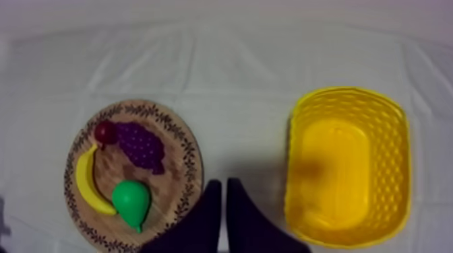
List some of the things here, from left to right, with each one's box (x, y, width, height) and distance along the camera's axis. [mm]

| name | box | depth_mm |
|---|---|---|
| round wooden plate | [64, 100, 139, 152] | 425 |
| yellow toy banana | [76, 143, 41, 72] | 433 |
| red toy cherry | [94, 120, 23, 29] | 445 |
| green toy pear | [112, 180, 40, 53] | 388 |
| purple toy grapes | [116, 122, 48, 52] | 412 |
| yellow plastic basket | [285, 87, 126, 162] | 396 |

